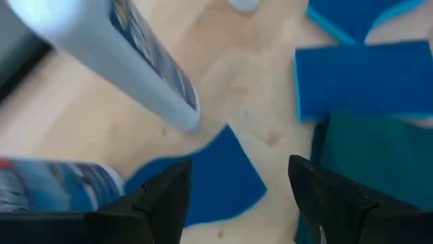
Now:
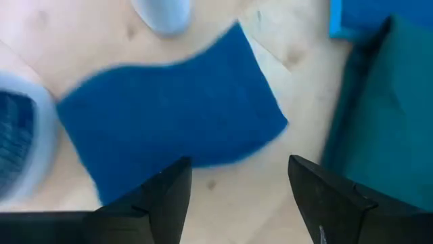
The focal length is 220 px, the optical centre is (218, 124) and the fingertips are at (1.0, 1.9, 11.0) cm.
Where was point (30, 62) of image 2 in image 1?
[107, 156]
